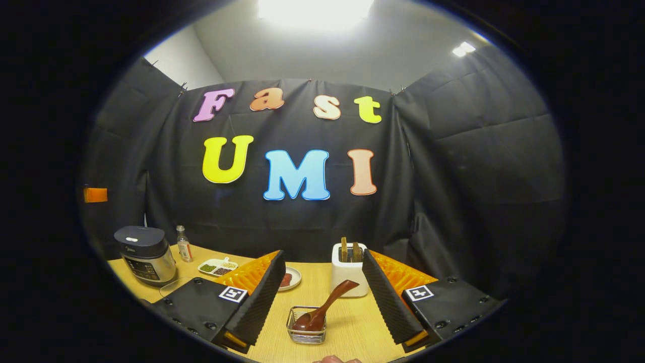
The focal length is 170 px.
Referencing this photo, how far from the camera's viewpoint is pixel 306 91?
905 millimetres

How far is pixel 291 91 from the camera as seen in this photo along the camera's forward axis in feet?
2.882

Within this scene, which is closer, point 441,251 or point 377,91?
point 441,251

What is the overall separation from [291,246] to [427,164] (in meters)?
0.886

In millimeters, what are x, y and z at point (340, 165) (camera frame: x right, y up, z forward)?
(90, 120, 856)

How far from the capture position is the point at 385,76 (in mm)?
1143

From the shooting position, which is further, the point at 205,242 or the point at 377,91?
the point at 377,91

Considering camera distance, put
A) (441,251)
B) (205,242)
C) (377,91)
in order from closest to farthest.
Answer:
1. (441,251)
2. (205,242)
3. (377,91)

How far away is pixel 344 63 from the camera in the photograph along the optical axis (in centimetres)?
111.2

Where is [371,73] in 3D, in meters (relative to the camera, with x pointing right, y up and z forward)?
(0.452, 1.203, 1.134)

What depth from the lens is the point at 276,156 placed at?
2.630 feet

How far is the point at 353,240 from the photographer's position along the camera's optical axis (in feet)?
2.644

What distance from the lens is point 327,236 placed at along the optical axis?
783 mm

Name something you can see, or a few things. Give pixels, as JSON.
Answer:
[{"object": "chopstick holder", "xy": [307, 332]}]

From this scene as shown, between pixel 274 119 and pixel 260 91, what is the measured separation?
309mm

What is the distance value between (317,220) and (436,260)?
663mm

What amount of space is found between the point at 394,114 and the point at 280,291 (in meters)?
1.300

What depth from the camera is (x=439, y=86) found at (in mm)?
615
